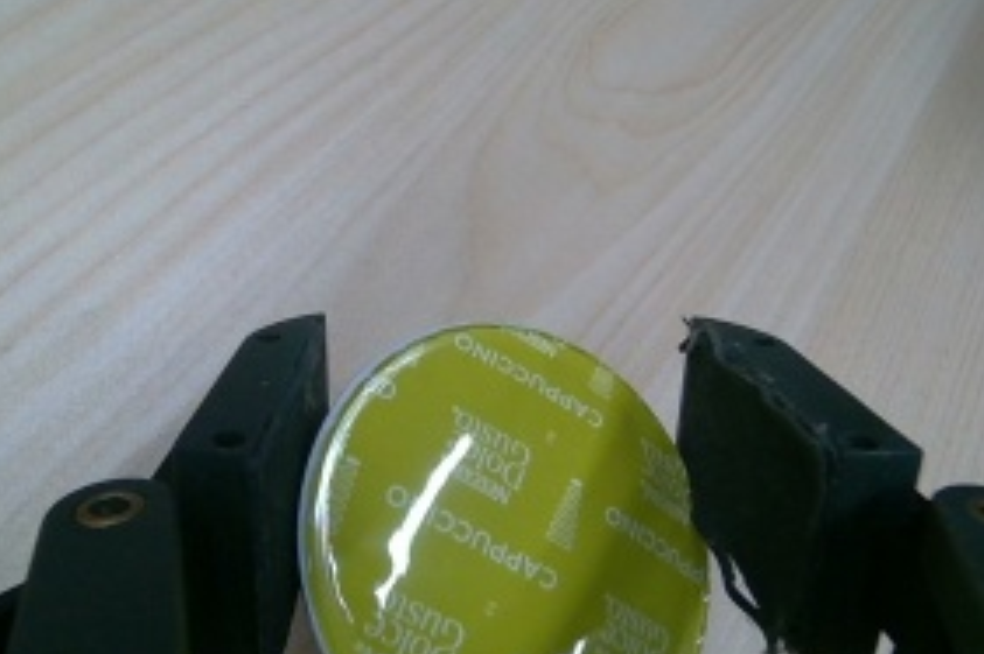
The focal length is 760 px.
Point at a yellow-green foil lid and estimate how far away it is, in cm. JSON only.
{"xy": [506, 585], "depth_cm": 7.4}
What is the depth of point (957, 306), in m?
0.174
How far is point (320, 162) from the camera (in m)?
0.155
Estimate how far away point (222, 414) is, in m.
0.075
